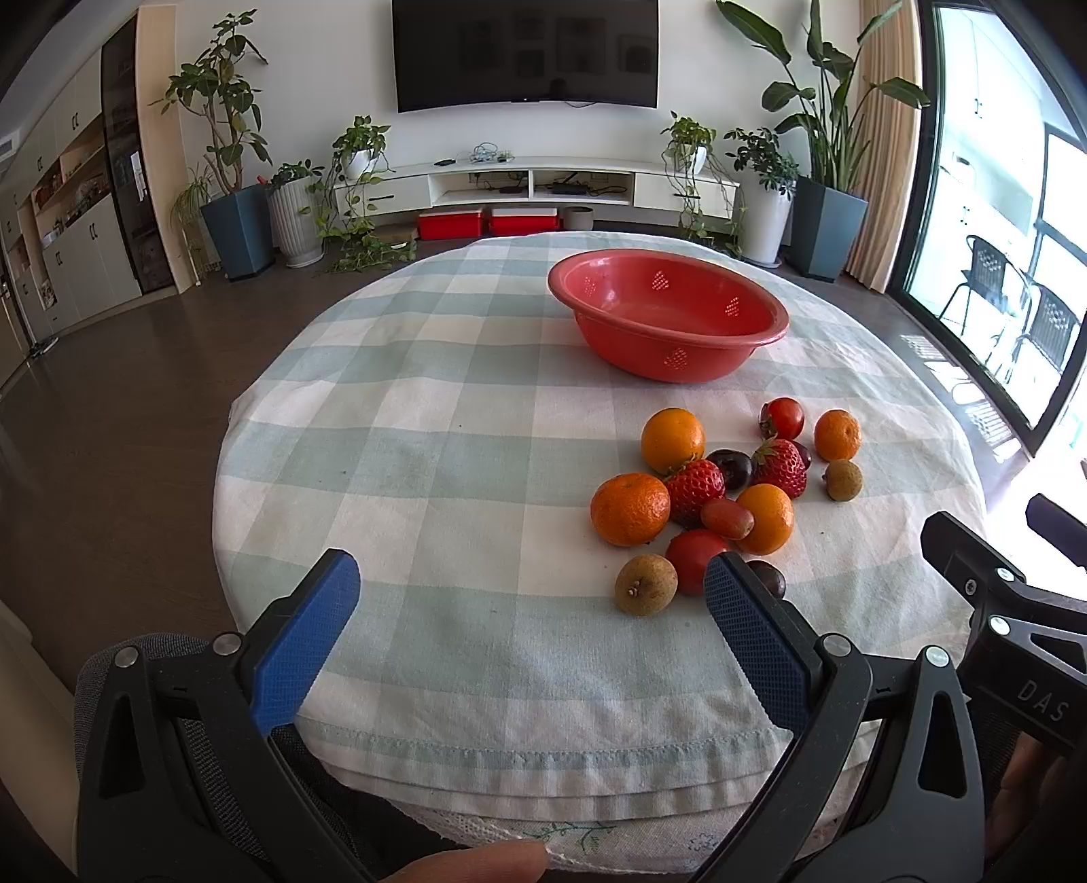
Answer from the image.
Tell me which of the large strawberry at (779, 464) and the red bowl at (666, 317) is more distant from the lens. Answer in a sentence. Between the large strawberry at (779, 464) and the red bowl at (666, 317), the object deeper in the scene is the red bowl.
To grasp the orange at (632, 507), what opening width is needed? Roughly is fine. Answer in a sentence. The width across the orange at (632, 507) works out to 4 centimeters.
